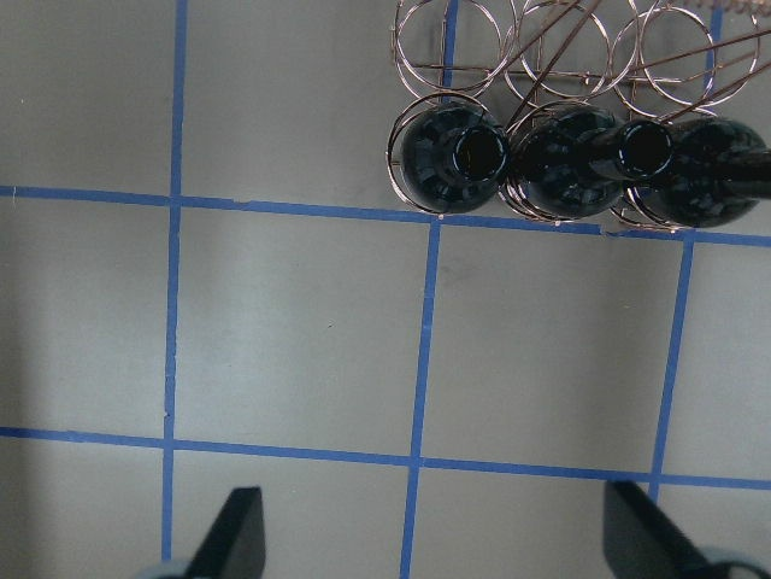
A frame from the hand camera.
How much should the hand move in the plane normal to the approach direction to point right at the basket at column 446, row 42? Aligning the claw with the basket at column 446, row 42 in gripper coordinates takes 3.9 centimeters to the right and 24.6 centimeters up.
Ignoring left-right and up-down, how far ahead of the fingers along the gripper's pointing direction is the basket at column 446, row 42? About 35.9 centimeters along the axis.
